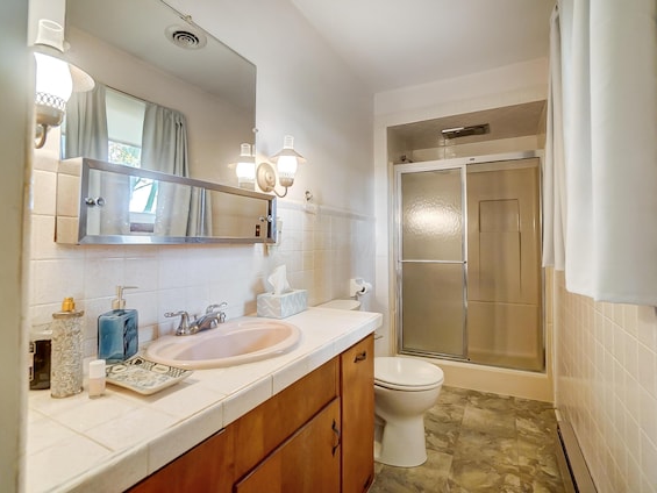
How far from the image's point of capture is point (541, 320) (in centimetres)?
261

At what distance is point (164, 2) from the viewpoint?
112 centimetres

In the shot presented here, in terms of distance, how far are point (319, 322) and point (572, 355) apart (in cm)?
151

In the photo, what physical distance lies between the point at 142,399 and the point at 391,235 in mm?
2480

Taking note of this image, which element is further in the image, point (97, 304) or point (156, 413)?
point (97, 304)

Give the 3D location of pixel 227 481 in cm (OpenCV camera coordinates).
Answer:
(-21, 49, 68)

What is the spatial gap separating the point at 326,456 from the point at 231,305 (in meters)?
0.67

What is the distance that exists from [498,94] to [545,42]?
15.8 inches

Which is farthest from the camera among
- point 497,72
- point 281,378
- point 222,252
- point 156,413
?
point 497,72

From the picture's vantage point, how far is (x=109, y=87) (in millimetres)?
959

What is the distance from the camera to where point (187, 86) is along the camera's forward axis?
1217mm

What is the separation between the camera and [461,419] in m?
2.10

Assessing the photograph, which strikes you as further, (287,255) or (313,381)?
(287,255)

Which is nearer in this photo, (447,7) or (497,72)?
(447,7)

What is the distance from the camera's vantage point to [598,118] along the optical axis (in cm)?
67

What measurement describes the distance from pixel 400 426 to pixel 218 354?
110cm

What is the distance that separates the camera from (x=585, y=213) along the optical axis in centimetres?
87

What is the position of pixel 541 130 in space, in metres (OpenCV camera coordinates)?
(1.80, -0.98, 2.72)

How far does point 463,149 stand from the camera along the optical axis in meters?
3.27

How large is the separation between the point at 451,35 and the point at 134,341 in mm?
2412

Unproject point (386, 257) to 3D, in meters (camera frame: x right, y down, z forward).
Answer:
(0.51, 0.10, 2.84)

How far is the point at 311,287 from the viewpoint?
6.20 ft

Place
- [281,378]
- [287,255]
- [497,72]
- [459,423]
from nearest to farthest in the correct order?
[281,378]
[287,255]
[459,423]
[497,72]
